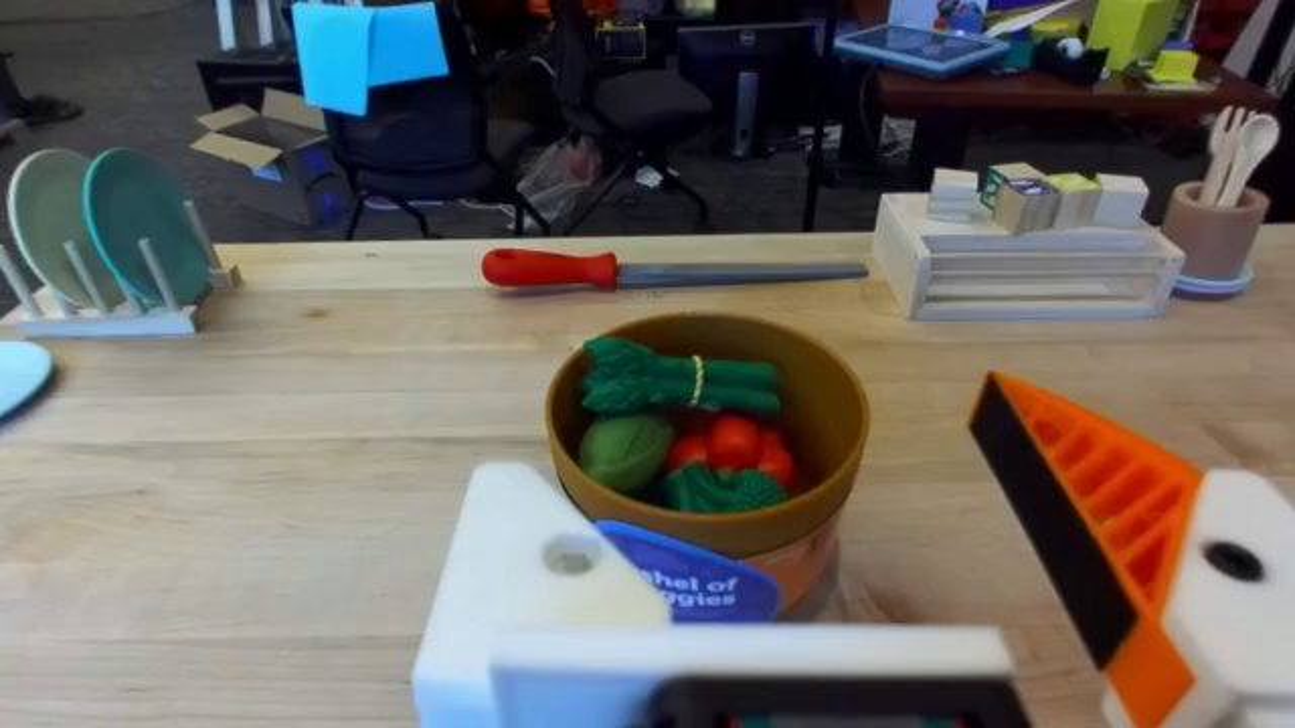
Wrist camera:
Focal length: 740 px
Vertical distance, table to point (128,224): 8.1 cm
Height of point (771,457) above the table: 5.9 cm
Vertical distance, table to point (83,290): 4.3 cm
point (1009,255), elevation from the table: 4.1 cm
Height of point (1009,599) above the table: 0.0 cm
